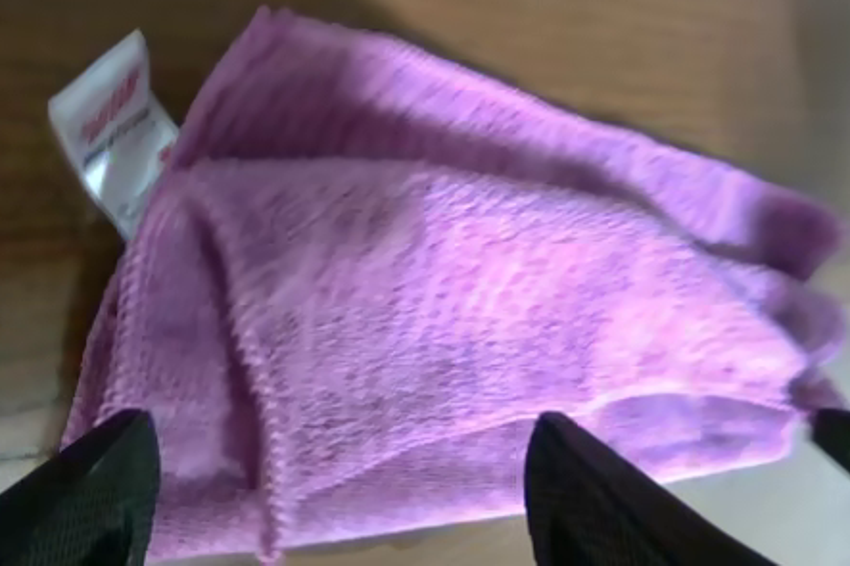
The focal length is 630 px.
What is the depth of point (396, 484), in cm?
16.2
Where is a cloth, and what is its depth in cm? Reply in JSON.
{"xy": [467, 298], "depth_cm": 16.3}
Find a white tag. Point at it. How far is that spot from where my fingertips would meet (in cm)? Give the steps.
Where the fingertips would meet: at (331, 442), depth ≈ 9.5 cm
White tag: at (112, 135), depth ≈ 12.3 cm
Forward = object depth - fingertip depth = 12.3 - 9.5 = 2.8 cm
Right of the fingertips ≈ -4.3 cm
Down from the fingertips ≈ -5.1 cm
Straight-line distance = sqrt(forward^2 + right^2 + down^2) = sqrt(2.8^2 + (-4.3)^2 + (-5.1)^2) = 7.2 cm
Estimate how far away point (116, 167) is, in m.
0.124
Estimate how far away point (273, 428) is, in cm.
13.6
